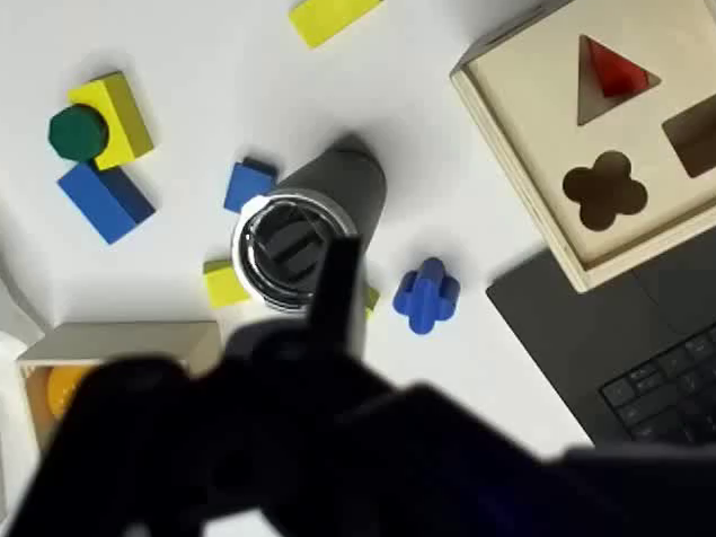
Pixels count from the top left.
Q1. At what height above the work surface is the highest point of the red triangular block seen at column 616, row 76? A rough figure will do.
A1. Approx. 11cm.

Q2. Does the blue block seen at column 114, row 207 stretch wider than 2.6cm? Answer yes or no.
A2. Yes.

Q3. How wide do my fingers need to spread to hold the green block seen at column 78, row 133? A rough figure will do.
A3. Approx. 4cm.

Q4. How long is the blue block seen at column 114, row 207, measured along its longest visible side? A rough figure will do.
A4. Approx. 6cm.

